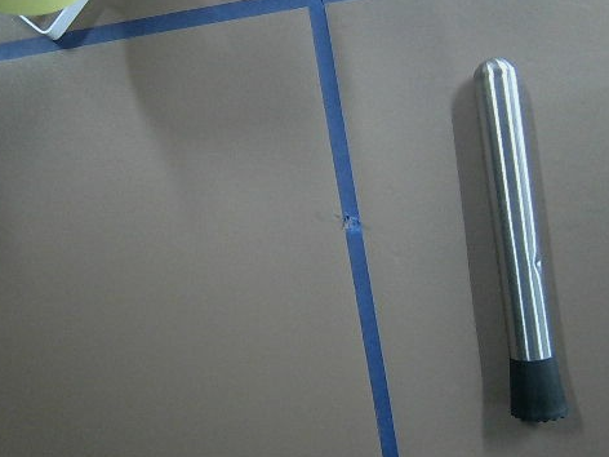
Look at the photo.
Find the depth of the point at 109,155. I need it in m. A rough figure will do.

0.35 meters

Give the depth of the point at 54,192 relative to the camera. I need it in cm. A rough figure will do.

35 centimeters

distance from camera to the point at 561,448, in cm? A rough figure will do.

37 centimeters

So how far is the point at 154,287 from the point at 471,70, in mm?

228 millimeters

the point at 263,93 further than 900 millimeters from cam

No

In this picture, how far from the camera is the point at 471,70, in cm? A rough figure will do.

36 centimeters

